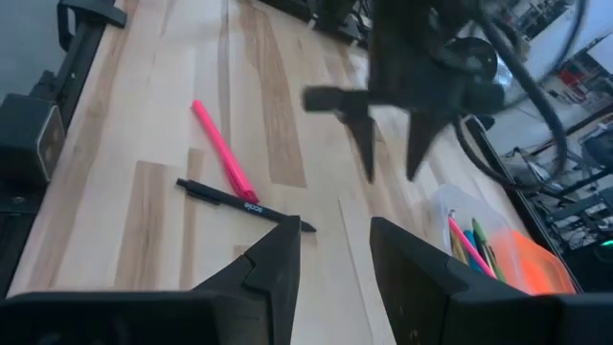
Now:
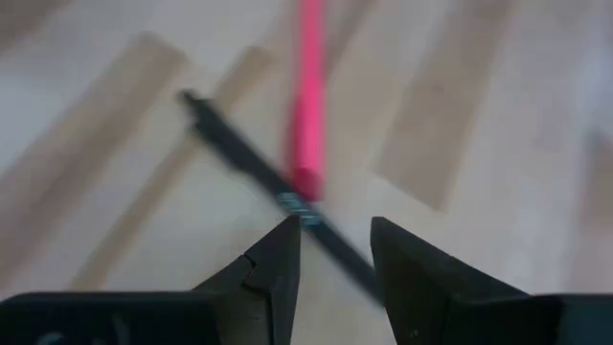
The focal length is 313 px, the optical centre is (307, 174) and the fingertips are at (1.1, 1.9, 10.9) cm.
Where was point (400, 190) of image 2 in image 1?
[286, 185]
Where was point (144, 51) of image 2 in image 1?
[143, 169]
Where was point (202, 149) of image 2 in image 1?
[197, 201]
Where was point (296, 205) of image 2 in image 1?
[251, 206]
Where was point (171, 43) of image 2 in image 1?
[153, 161]
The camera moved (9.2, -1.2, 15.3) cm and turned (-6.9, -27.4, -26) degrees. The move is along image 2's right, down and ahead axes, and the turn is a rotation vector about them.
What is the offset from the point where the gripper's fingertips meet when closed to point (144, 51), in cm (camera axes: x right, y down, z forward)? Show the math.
Match in image 1: (143, 169)
Lens distortion: small
Without the rotation = (143, 169) rotated by (6.9, 27.4, 26) degrees = (325, 101)
Disparity in x = 325 − 144 = 181 px
Pixels from centre = 325 − 307 = 18 px
Depth = (focal length × move right − pixels from centre × move ahead) ÷ disparity = (313 × 9.2 − 18 × 15.3) ÷ 181 = (2879.6 − 275.4) ÷ 181 = 2604.2 ÷ 181 = 14.4 cm
Right of the camera ≈ -7.6 cm
Down from the camera ≈ -5.8 cm
From the fingertips = (right, down, depth) − fingertips = (-7.6, -5.8, 14.4) − (1.1, 1.9, 10.9) = (-8.7, -7.7, 3.5) cm
Is that point where the fingertips would close? no
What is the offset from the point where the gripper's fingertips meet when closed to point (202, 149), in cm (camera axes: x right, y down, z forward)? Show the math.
Match in image 1: (197, 201)
Lens distortion: small
Without the rotation = (197, 201) rotated by (6.9, 27.4, 26) degrees = (354, 148)
Disparity in x = 354 − 202 = 152 px
Pixels from centre = 354 − 307 = 47 px
Depth = (focal length × move right − pixels from centre × move ahead) ÷ disparity = (313 × 9.2 − 47 × 15.3) ÷ 152 = (2879.6 − 719.1) ÷ 152 = 2160.5 ÷ 152 = 14.2 cm
Right of the camera = (x − centre x) × depth ÷ focal length = (202 − 307) × 14.2 ÷ 313 = -4.8 cm
Down from the camera = (y − centre y) × depth ÷ focal length = (149 − 174) × 14.2 ÷ 313 = -1.1 cm
From the fingertips = (right, down, depth) − fingertips = (-4.8, -1.1, 14.2) − (1.1, 1.9, 10.9) = (-5.9, -3.0, 3.3) cm
Is that point where the fingertips would close? no
